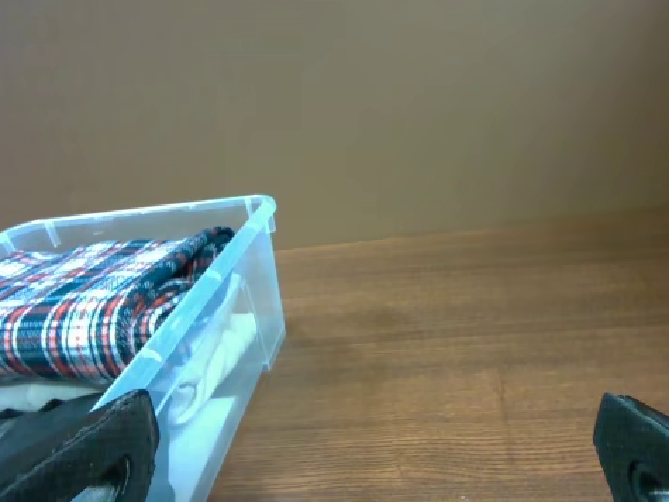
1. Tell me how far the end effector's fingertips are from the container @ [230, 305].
about 9.8 inches
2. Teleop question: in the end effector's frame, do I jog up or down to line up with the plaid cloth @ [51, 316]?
down
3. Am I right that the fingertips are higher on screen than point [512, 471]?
yes
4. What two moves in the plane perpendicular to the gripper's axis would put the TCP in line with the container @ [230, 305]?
left 4.4 inches / down 3.9 inches
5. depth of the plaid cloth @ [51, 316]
about 11.4 inches
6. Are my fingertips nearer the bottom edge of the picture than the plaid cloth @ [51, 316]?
yes
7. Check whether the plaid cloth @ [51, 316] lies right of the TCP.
no
